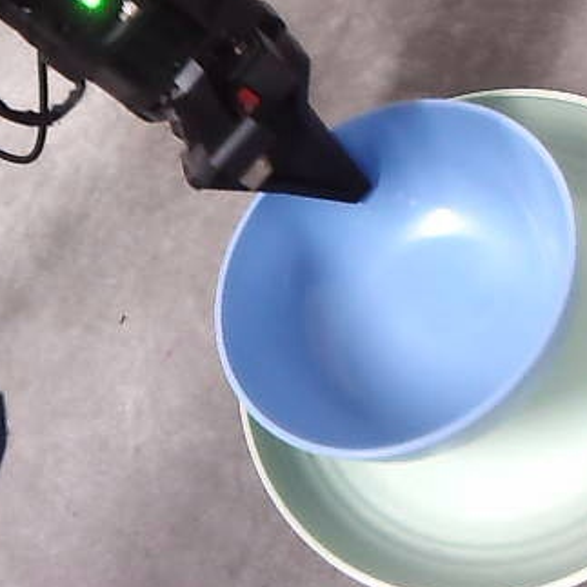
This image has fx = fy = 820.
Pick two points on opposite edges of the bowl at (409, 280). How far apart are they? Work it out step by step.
True size ≈ 13.7 cm
Edges: (253, 414), (546, 150)
Size in pixels = √((546 - 253)² + (414 - 150)²) = 394 px
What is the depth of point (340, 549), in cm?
30.0
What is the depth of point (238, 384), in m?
0.298
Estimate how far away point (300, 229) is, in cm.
34.4
